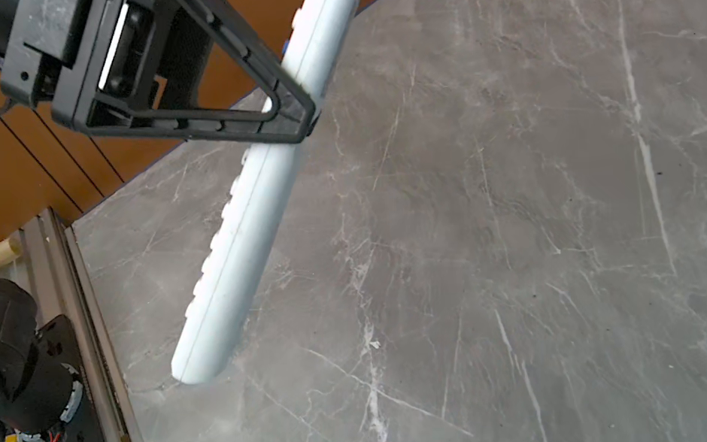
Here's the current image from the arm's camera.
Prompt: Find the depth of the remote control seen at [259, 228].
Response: 19.7 cm.

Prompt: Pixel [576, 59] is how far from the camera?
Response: 55.5 cm.

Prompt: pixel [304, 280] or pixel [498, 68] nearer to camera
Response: Pixel [304, 280].

